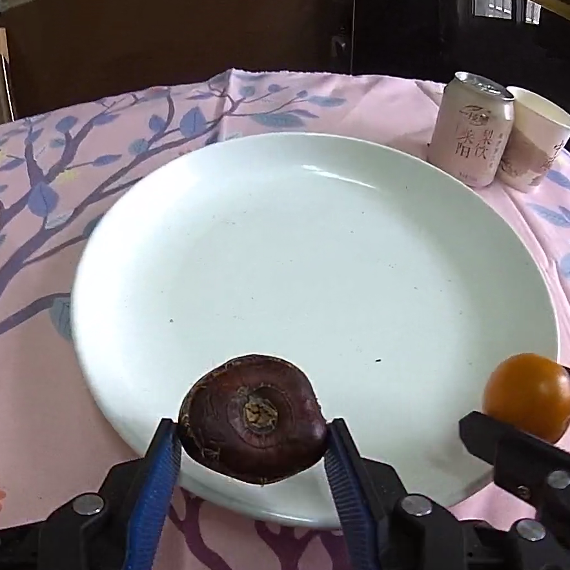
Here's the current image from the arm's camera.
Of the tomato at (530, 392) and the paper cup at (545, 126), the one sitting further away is the paper cup.
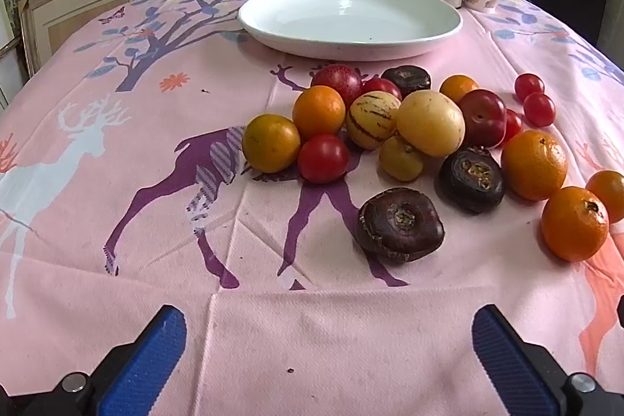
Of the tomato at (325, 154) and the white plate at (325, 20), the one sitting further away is the white plate.
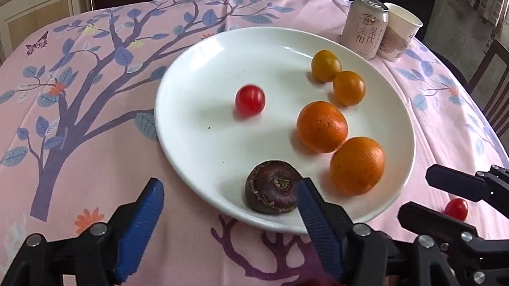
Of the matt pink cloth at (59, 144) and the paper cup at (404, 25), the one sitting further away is the paper cup.
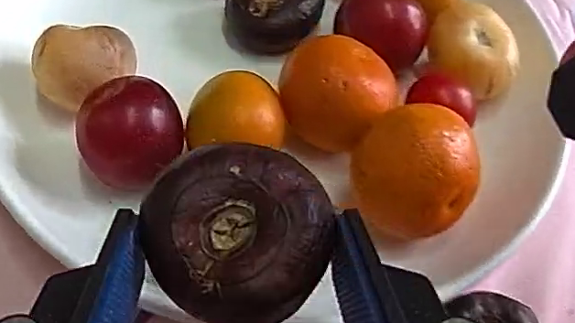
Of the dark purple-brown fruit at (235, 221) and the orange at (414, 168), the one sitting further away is the orange.
